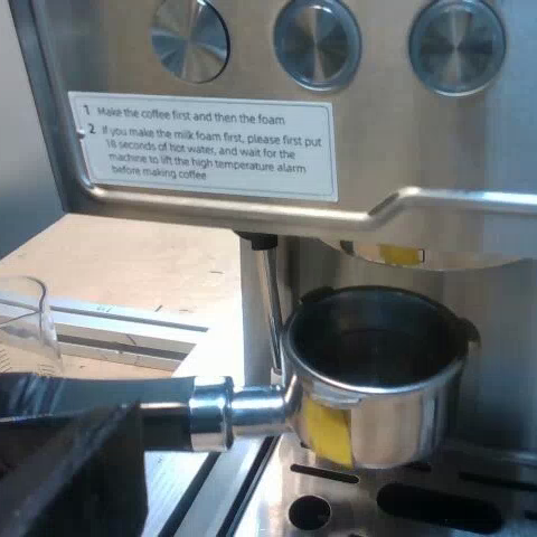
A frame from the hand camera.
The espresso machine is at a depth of 16.1 cm.
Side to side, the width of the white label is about 2.5 cm.
